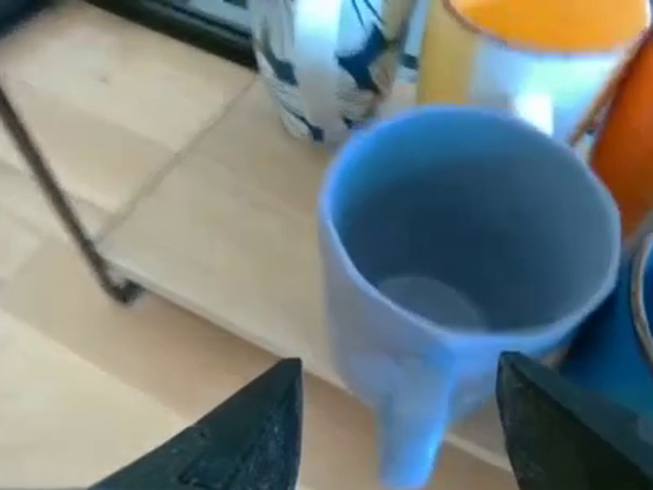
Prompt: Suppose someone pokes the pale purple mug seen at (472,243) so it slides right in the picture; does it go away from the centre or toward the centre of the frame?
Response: away from the centre

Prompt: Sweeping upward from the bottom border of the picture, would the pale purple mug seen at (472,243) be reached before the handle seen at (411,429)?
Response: no

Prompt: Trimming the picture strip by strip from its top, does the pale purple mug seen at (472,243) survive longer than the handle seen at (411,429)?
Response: no

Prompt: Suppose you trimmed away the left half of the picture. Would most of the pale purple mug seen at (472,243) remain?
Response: yes

